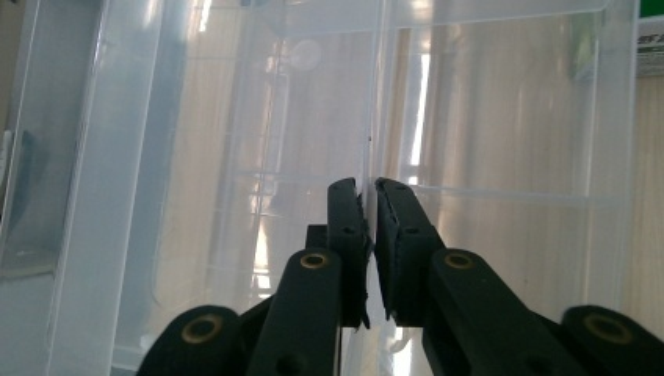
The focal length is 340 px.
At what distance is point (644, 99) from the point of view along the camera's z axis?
22.8 cm

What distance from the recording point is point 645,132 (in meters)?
0.23

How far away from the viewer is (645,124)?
0.745 feet
